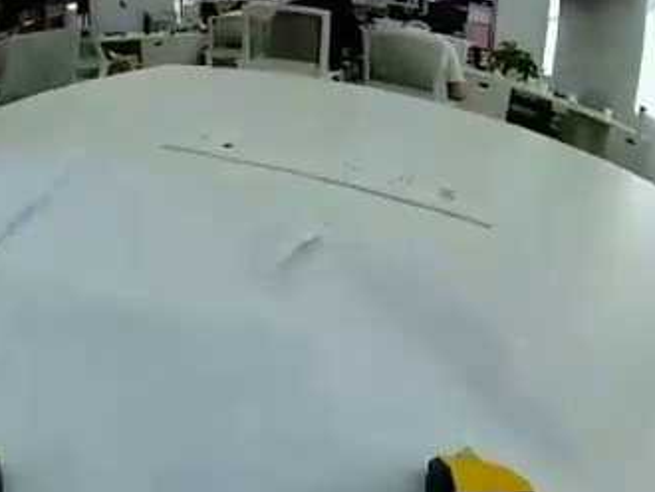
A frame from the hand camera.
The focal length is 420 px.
Straight-line distance, the surface at 50,310 to the surface at 167,235? In m, please.
0.082
what is distance of the surface at 167,235 to the camera
In m, please.
0.218
Distance between the surface at 390,205 and the surface at 52,38 please
In m, please.
2.023
How far away from the viewer does the surface at 390,205 sit? In m, please.
0.297
